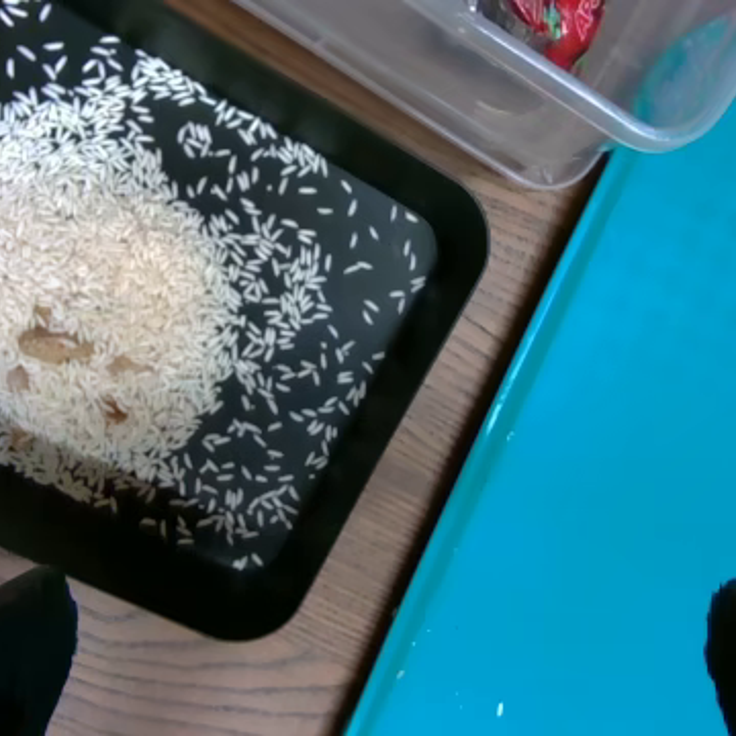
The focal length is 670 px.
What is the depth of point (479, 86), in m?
0.259
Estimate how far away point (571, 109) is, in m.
0.174
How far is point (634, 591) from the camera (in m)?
0.303
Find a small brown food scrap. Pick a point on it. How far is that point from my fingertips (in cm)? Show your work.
Where the fingertips would meet: pixel (388, 605), depth ≈ 9.5 cm
Small brown food scrap: pixel (50, 346), depth ≈ 25.2 cm
Forward = object depth - fingertip depth = 25.2 - 9.5 = 15.7 cm
Right of the fingertips ≈ -13.1 cm
Down from the fingertips ≈ -4.3 cm
Total distance = sqrt(forward^2 + right^2 + down^2) = sqrt(15.7^2 + (-13.1)^2 + (-4.3)^2) = 20.9 cm
